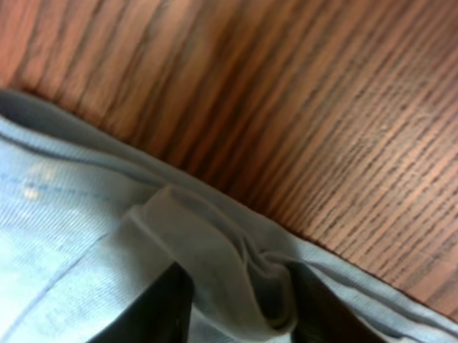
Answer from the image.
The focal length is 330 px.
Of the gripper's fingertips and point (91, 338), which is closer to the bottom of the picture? Point (91, 338).
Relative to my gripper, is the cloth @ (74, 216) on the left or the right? Left.
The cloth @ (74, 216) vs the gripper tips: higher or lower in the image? Higher.
